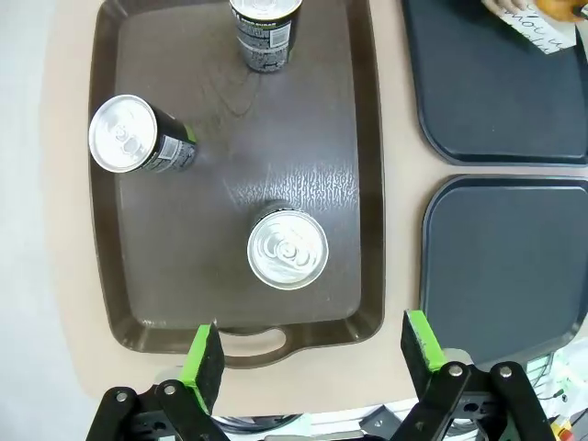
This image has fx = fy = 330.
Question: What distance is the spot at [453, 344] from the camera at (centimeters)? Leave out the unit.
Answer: 37.1

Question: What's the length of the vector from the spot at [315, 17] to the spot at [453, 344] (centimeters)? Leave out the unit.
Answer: 41.4

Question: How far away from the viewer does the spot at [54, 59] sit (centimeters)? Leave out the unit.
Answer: 28.1

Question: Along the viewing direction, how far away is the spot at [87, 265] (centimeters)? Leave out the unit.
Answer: 31.9

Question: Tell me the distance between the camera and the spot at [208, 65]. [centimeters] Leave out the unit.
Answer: 29.8

